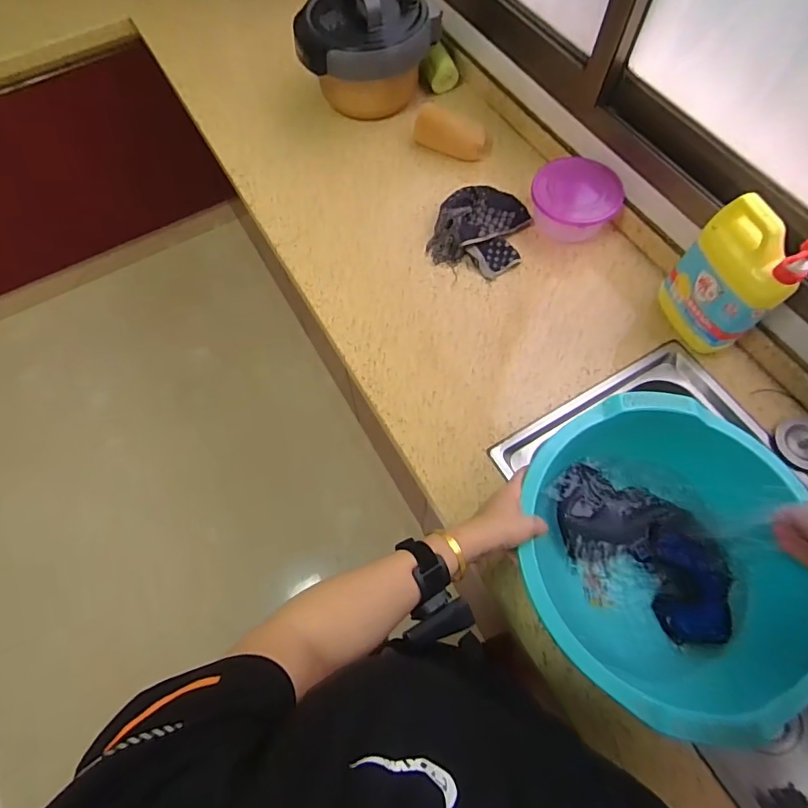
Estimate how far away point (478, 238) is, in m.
0.881
